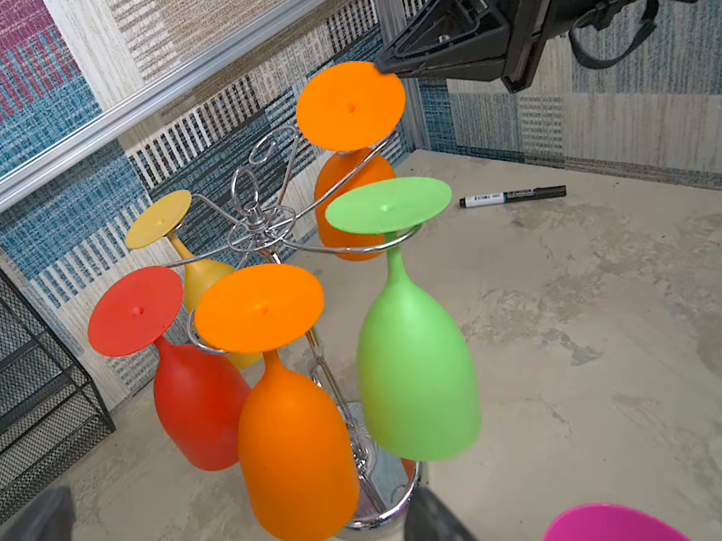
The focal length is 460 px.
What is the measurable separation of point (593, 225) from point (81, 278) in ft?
2.393

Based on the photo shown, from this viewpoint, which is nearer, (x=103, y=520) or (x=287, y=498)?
(x=287, y=498)

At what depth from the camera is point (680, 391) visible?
0.553 meters

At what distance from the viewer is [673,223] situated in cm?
71.4

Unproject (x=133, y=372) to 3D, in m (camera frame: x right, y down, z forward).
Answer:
(-0.370, 0.158, 0.689)

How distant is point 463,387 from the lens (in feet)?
1.108

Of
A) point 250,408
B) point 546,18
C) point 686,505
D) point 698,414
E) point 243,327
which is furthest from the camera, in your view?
point 698,414

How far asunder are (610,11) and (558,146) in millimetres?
581

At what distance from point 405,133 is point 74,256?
2.327 feet

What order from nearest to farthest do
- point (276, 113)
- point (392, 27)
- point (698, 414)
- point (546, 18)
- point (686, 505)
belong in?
point (546, 18) < point (686, 505) < point (698, 414) < point (276, 113) < point (392, 27)

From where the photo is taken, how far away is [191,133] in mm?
675

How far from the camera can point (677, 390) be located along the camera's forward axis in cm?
55.3

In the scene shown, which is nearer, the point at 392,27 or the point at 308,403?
the point at 308,403

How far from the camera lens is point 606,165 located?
0.864 m

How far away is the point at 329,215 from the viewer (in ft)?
0.988

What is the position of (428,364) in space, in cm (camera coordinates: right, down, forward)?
(3.8, 5.6, 32.0)

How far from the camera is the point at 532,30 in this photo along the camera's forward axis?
32.5cm

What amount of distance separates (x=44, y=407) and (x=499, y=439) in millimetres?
588

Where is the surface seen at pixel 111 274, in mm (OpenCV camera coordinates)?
(-378, 7, 631)

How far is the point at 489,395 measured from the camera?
0.583 metres

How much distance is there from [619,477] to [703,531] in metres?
0.058

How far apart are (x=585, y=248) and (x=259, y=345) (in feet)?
1.942
